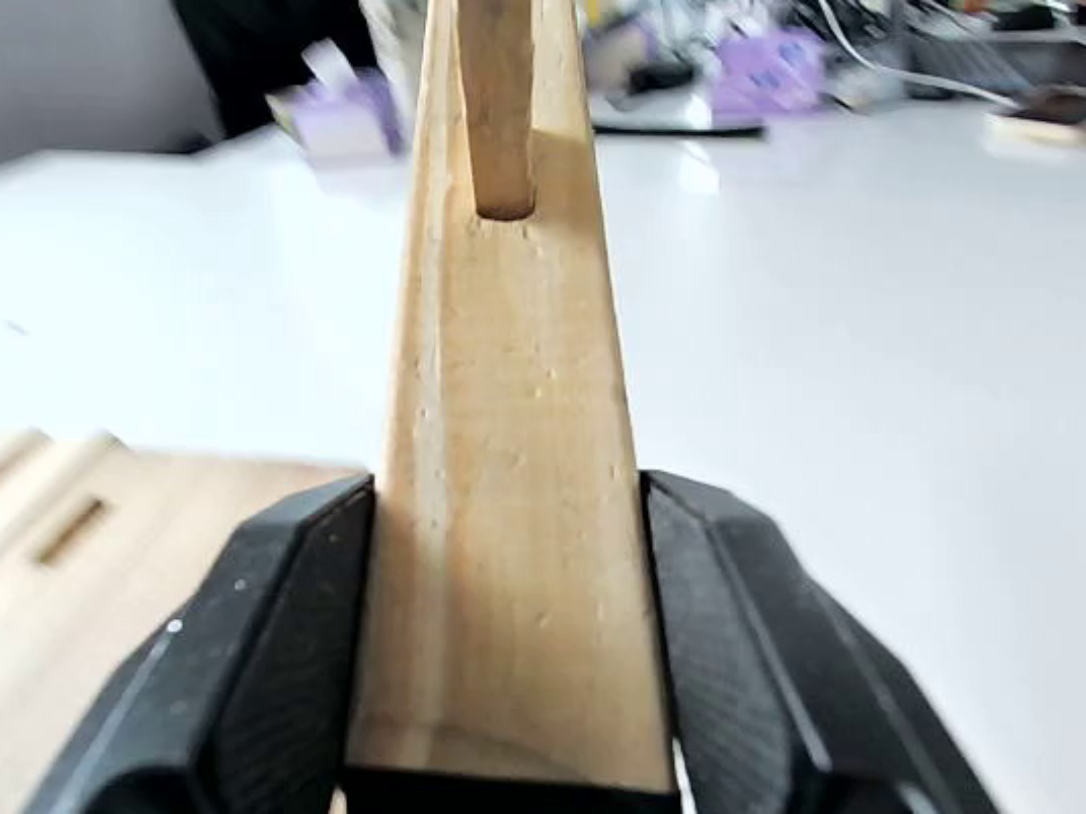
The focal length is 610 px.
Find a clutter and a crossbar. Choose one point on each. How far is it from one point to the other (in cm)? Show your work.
Clutter: pixel (766, 63), depth ≈ 58.9 cm
Crossbar: pixel (497, 53), depth ≈ 9.6 cm
Offset across the image ≈ 38.5 cm
Depth offset = 58.9 - 9.6 = 49.3 cm
Straight-line distance = √(offset across the image² + depth offset²) = √(38.5² + 49.3²) = 62.6 cm
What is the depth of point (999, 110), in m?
0.499
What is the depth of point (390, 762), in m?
0.073
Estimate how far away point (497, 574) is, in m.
0.083
